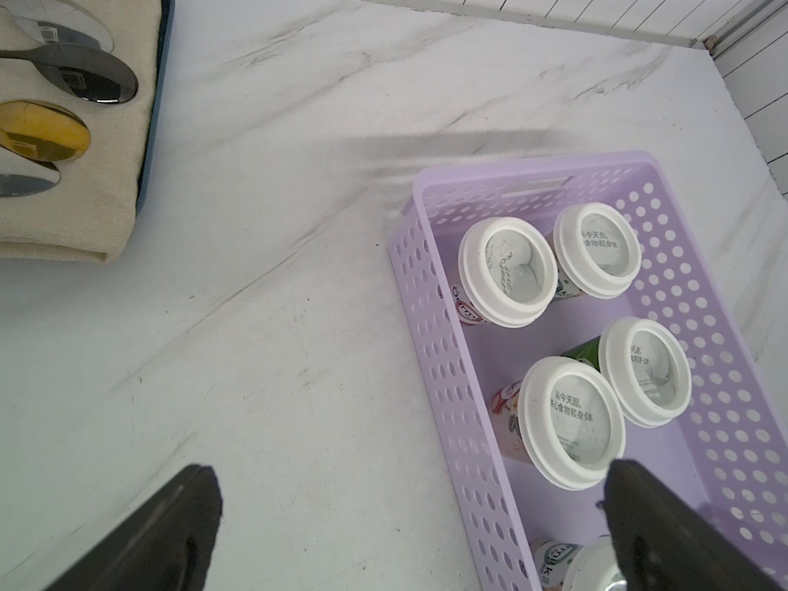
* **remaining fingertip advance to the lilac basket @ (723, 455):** 0.173 m
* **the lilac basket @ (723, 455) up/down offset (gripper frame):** down: 0.218 m
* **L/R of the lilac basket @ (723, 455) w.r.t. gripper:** right
